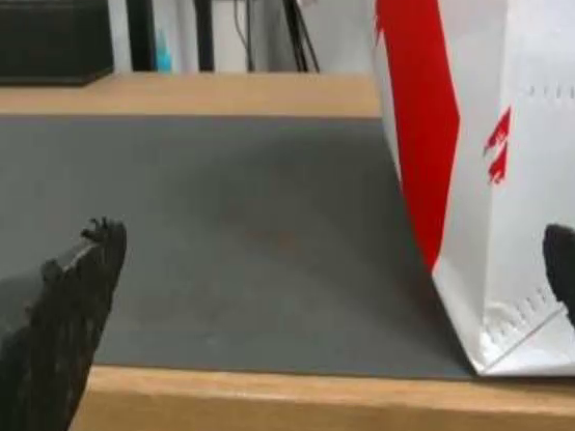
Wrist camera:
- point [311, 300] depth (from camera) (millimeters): 316
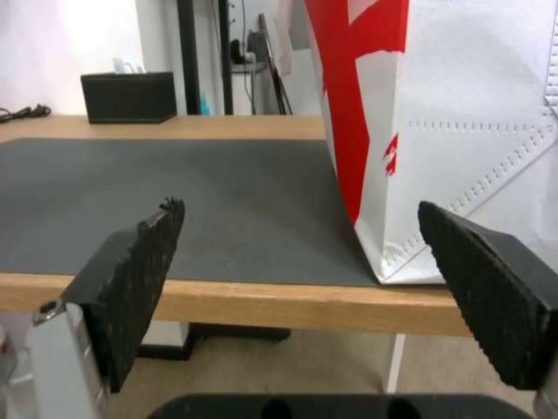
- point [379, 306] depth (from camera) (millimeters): 258
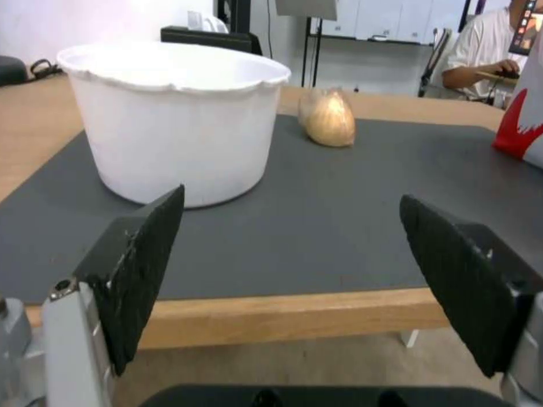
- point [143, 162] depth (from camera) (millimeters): 247
